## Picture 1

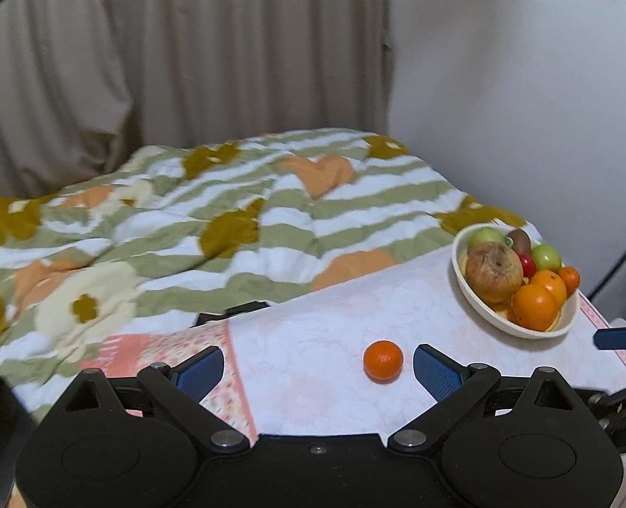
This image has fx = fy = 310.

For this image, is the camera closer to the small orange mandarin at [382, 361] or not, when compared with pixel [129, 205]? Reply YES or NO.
YES
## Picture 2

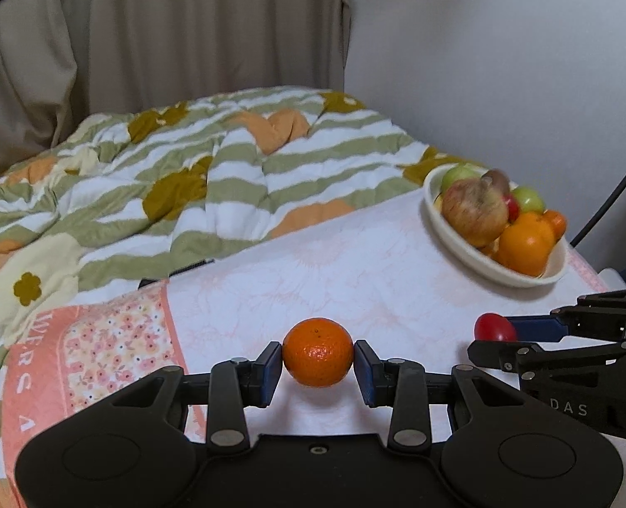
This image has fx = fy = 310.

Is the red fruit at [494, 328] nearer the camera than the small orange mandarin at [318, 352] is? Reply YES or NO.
NO
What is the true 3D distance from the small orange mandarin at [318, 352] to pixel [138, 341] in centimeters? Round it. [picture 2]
16
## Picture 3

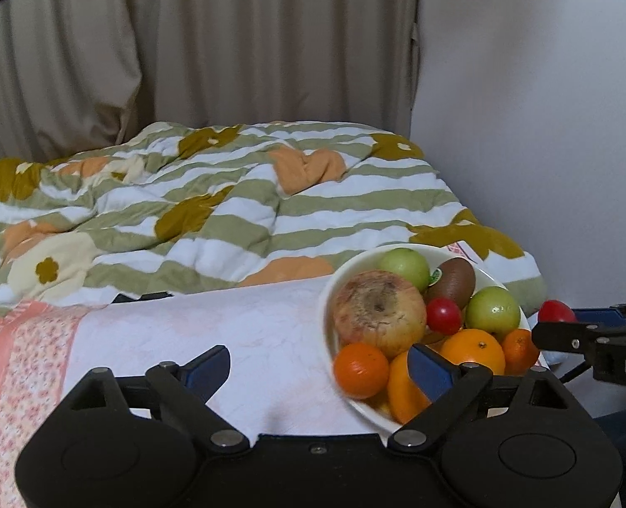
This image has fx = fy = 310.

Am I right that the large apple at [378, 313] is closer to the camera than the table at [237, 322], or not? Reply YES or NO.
YES
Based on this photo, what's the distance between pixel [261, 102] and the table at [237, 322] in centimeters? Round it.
118
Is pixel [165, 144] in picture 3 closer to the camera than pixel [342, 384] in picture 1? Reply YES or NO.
NO
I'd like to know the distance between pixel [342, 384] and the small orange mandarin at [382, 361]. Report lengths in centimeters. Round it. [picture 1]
4
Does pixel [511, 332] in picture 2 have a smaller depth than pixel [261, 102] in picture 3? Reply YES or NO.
YES
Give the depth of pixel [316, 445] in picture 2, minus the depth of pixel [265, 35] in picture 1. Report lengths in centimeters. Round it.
-97
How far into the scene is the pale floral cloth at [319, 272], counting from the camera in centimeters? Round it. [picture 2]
27
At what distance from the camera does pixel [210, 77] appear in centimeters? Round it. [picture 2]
110
